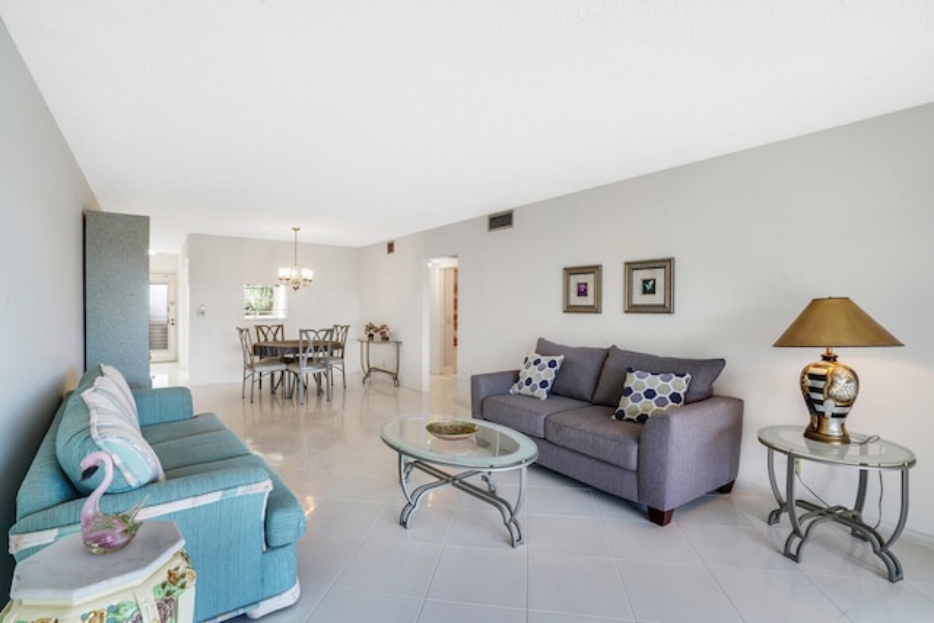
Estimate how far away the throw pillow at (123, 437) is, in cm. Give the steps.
Endpoints: (93, 386), (135, 488)
Actual size ≈ 38.3 cm
Apparent size = √((135 − 93)² + (488 − 386)²) = 110 px
Focal length ≈ 440 px
Depth = focal length × actual size / apparent size = 440 × 38.3 / 110 = 153.2 cm
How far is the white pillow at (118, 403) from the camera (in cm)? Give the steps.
Endpoints: (115, 368), (115, 438)
Actual size ≈ 35.2 cm
Apparent size = 438 − 368 = 70 px
Depth = focal length × actual size / apparent size = 440 × 35.2 / 70 = 221.3 cm
